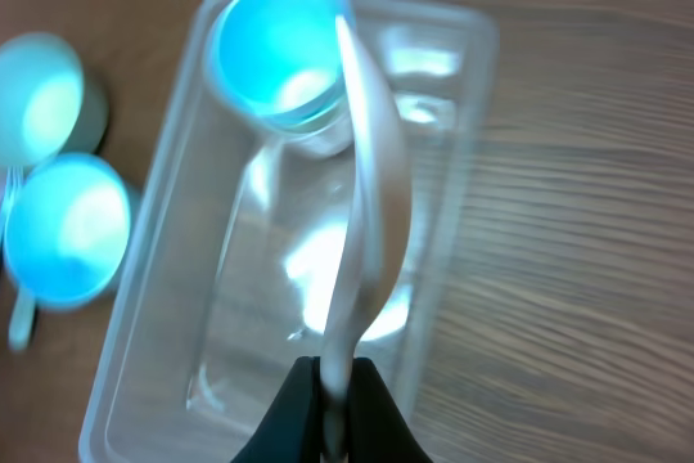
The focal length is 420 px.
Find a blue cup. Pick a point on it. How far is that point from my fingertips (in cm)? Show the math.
Where the fingertips would meet: at (330, 383), depth ~ 9.5 cm
Blue cup: at (68, 229), depth ~ 38.3 cm
Forward = object depth - fingertip depth = 38.3 - 9.5 = 28.8 cm
Right of the fingertips ~ -24.3 cm
Down from the fingertips ~ -3.5 cm
Straight-line distance = sqrt(forward**2 + right**2 + down**2) = sqrt(28.8**2 + (-24.3)**2 + (-3.5)**2) = 37.8 cm
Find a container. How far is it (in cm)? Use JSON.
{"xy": [225, 291], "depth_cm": 34.8}
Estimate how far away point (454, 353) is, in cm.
30.7
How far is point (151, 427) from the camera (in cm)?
34.8
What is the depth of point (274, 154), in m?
0.354
